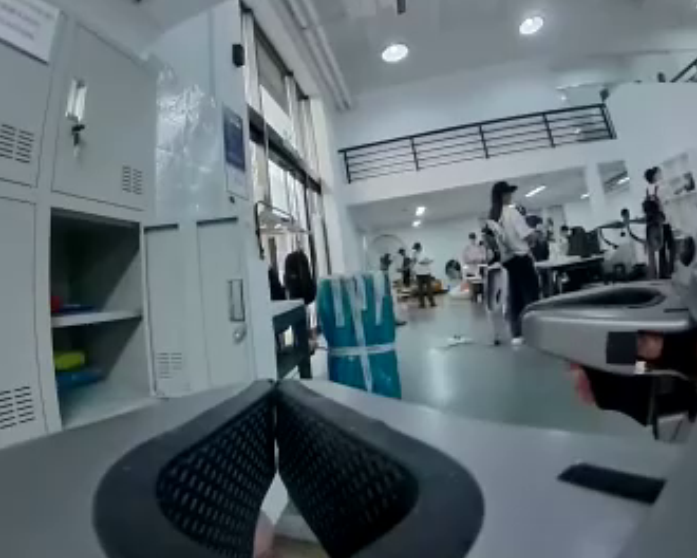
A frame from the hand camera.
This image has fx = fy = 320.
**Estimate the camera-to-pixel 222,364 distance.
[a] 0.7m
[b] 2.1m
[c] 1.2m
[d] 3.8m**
a

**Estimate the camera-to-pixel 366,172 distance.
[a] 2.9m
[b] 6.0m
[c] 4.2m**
b

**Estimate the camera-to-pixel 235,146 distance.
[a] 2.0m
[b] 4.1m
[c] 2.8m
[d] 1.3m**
a

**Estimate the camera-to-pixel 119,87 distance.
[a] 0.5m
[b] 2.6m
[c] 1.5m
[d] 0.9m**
a

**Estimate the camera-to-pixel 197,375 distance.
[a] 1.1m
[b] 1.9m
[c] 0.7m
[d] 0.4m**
c

